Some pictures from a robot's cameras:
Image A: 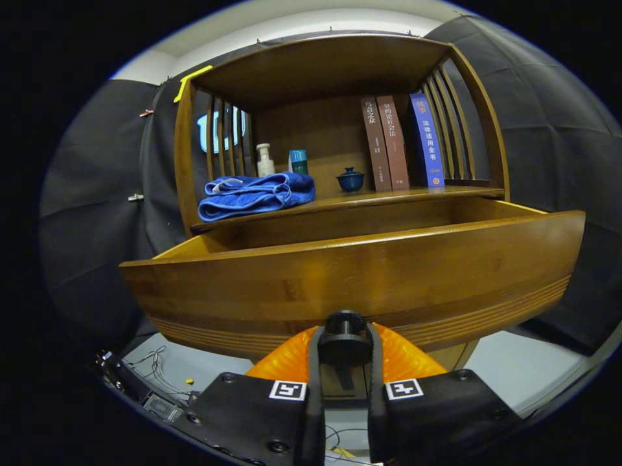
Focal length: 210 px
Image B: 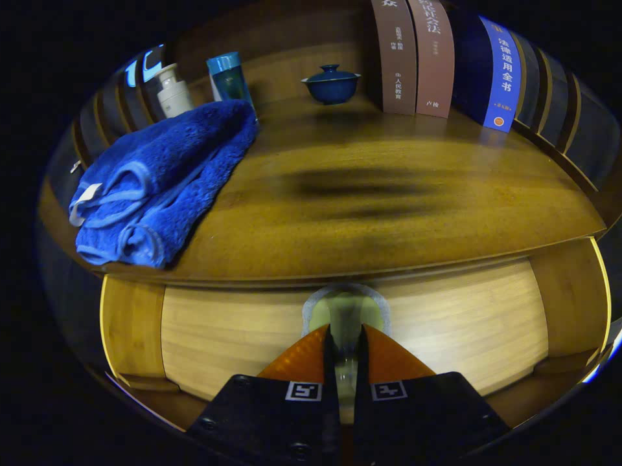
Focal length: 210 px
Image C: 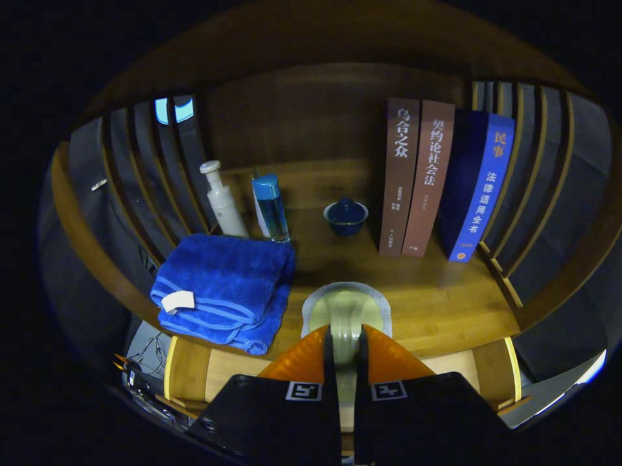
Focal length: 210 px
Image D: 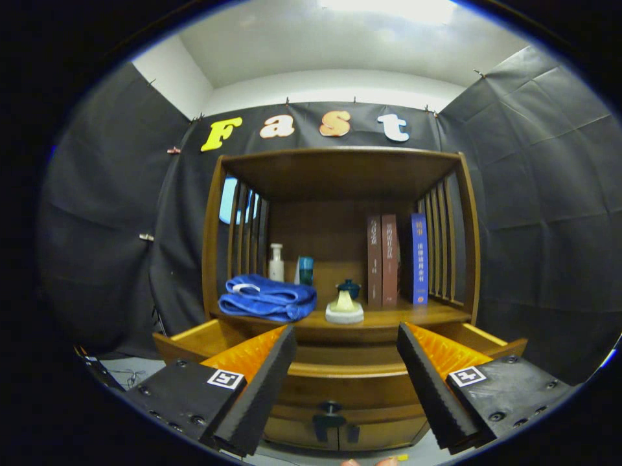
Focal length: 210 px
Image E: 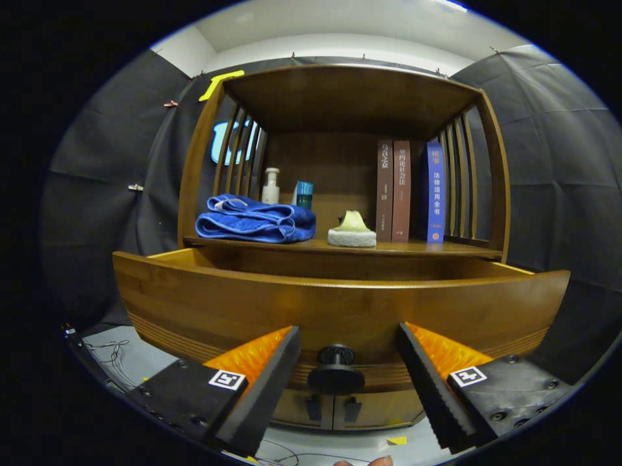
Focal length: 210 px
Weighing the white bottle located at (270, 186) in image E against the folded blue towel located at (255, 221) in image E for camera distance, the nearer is the folded blue towel.
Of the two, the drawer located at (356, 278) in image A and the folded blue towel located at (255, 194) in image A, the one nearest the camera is the drawer.
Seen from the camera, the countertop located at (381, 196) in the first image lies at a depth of 288 mm.
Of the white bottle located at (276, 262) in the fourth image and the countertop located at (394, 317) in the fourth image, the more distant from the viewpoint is the white bottle.
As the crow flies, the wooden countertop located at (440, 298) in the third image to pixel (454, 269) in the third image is 70 mm.
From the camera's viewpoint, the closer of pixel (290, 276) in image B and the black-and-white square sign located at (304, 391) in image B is the black-and-white square sign located at (304, 391) in image B.
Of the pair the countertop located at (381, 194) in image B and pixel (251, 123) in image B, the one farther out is pixel (251, 123) in image B.
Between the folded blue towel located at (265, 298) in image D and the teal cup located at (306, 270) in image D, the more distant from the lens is the teal cup.
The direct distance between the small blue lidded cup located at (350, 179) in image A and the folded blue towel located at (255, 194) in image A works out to 262 mm.
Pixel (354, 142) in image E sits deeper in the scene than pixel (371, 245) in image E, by 309 mm.
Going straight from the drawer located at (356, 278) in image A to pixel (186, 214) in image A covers 322 mm.
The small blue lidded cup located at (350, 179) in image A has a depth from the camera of 488 mm.
